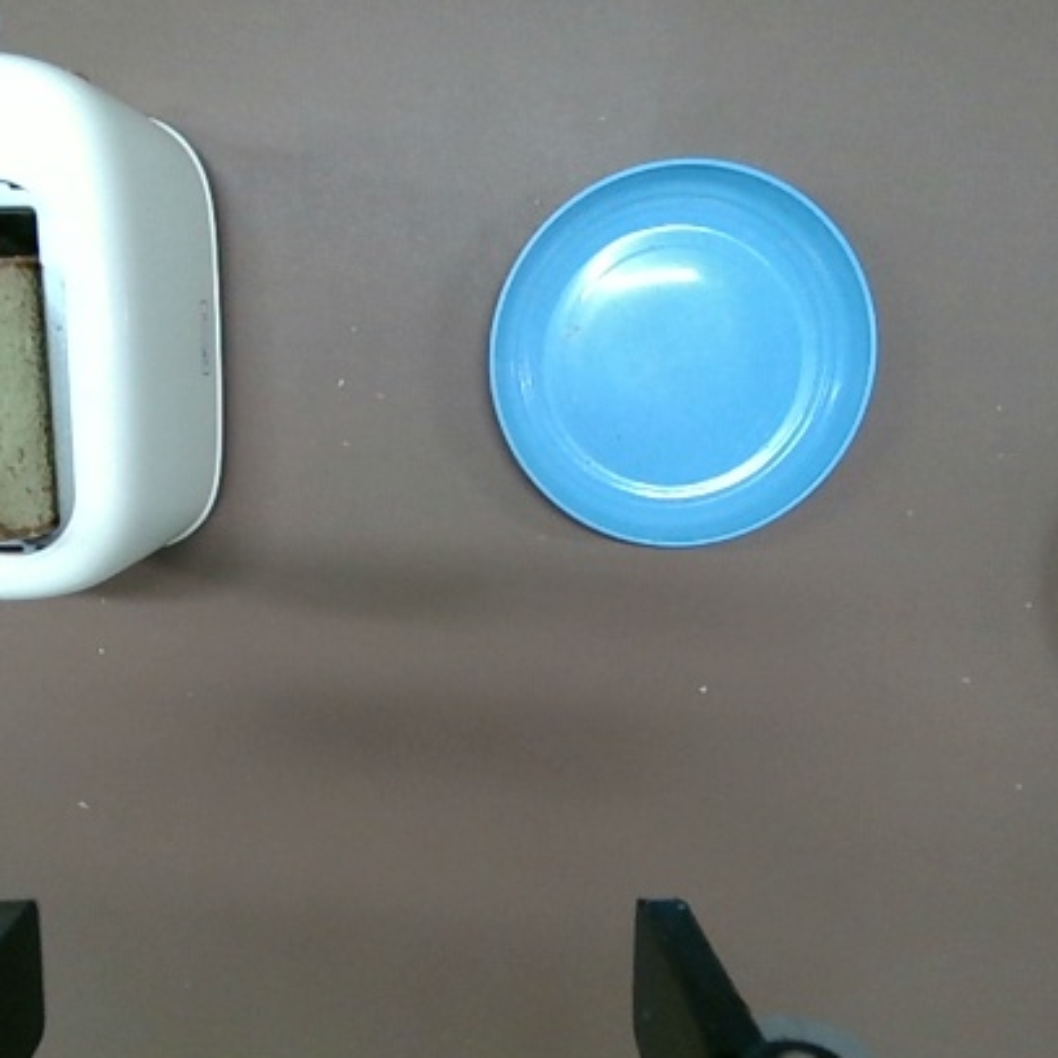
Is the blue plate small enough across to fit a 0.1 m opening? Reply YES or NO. NO
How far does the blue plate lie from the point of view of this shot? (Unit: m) Maybe 0.537 m.
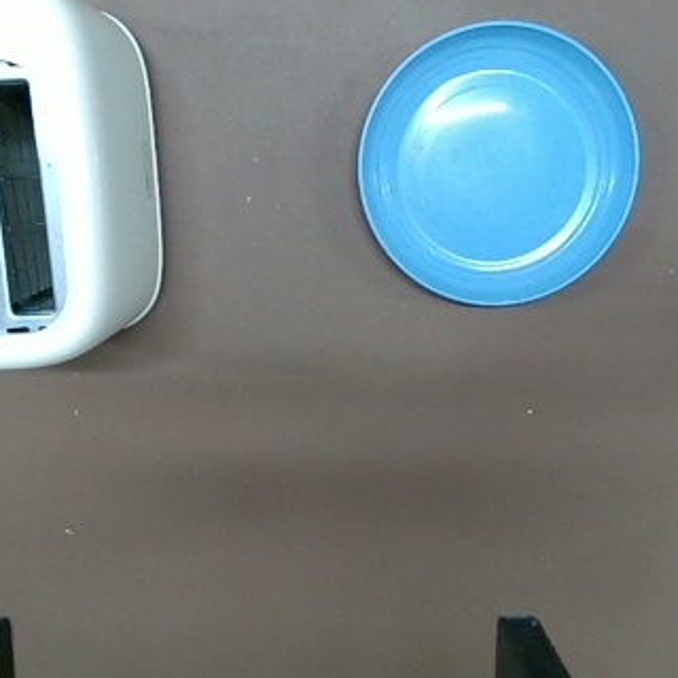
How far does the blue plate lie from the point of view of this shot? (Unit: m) Maybe 0.591 m.
